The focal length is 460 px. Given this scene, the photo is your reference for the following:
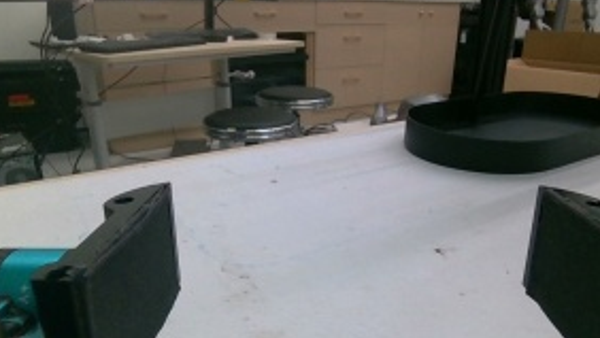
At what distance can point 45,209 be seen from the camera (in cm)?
33.3

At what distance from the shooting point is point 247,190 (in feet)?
1.204

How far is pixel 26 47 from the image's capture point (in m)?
2.835

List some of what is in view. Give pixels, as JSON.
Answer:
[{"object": "black oval tray", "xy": [522, 130]}]

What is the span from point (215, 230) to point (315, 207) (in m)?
0.077

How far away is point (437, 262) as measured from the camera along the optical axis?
0.262 meters

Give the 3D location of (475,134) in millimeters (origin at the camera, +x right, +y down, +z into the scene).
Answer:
(200, -38, 524)

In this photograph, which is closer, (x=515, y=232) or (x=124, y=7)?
(x=515, y=232)

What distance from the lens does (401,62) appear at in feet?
9.778

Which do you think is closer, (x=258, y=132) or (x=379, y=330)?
(x=379, y=330)

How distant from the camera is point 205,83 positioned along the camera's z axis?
229.1 centimetres

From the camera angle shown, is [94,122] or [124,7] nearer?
[94,122]

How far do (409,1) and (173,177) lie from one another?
2.806m

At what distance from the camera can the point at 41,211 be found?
33.0cm

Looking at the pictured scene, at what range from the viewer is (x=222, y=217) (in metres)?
0.320

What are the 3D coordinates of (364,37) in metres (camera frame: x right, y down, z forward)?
(0.390, -0.787, 2.796)

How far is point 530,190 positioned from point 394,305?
204mm

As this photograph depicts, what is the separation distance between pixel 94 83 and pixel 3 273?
5.936 feet
